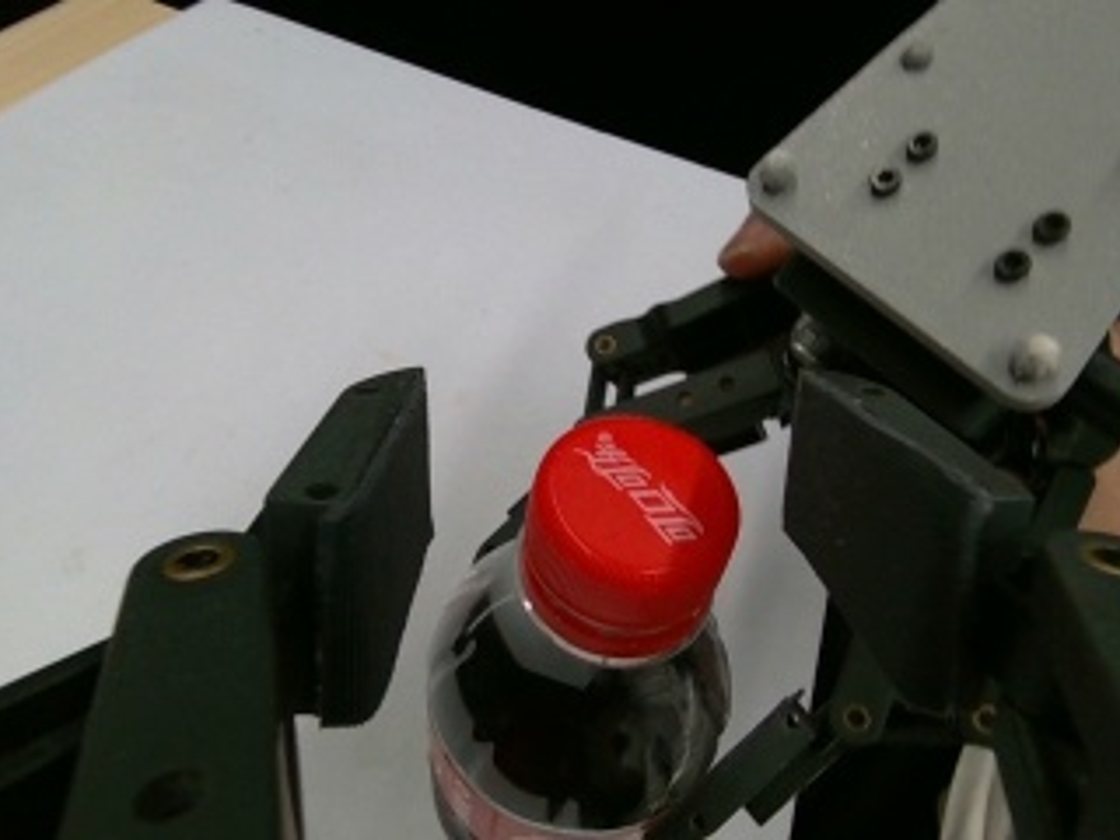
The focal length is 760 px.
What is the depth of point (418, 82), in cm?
49.6
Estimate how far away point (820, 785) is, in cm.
27.5
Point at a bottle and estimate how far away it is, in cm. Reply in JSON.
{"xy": [579, 677], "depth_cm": 13.3}
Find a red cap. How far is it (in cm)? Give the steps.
Position in the image: (635, 509)
Edges: (581, 649), (667, 424)
Size in the image = √((667 - 581)² + (649 - 424)²) = 241 px
True size ≈ 4.0 cm
Depth = focal length × true size / size in the image = 760 × 4.0 / 241 = 12.6 cm
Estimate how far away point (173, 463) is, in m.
0.307
